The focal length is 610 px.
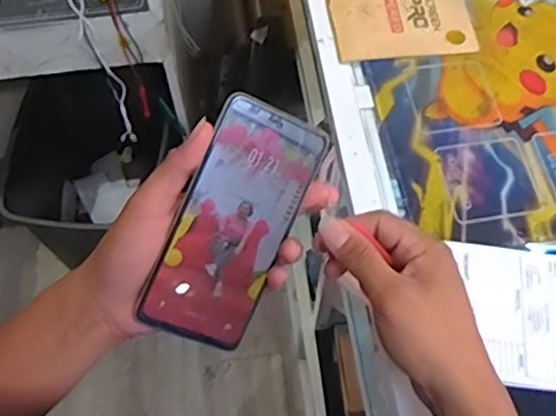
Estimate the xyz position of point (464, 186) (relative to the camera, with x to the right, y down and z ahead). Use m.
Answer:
(0.159, -0.018, 0.514)

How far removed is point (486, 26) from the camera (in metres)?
0.589

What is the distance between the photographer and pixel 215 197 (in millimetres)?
396

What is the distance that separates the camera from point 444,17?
1.943 ft

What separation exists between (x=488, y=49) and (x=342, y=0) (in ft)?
0.500

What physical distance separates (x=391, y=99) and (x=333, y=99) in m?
0.054

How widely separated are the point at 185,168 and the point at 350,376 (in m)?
0.840

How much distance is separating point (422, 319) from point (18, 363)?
25.8 centimetres

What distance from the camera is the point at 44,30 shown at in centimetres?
96.3

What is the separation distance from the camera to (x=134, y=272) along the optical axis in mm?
391

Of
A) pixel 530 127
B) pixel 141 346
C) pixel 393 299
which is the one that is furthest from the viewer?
pixel 141 346

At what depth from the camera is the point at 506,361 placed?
444 millimetres

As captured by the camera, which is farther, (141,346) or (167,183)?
(141,346)

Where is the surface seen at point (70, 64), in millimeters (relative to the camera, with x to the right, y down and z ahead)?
(-354, -246, 1039)

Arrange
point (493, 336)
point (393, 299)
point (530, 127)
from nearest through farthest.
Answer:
point (393, 299) → point (493, 336) → point (530, 127)

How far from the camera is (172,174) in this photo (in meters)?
0.388

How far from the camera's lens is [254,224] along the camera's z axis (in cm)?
40.6

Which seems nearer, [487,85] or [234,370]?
[487,85]

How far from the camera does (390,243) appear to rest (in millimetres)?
402

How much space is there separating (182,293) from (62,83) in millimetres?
986

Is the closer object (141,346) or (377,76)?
(377,76)

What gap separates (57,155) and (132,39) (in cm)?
40.1

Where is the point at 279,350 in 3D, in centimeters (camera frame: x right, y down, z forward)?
(0.5, 34.0, 146.8)
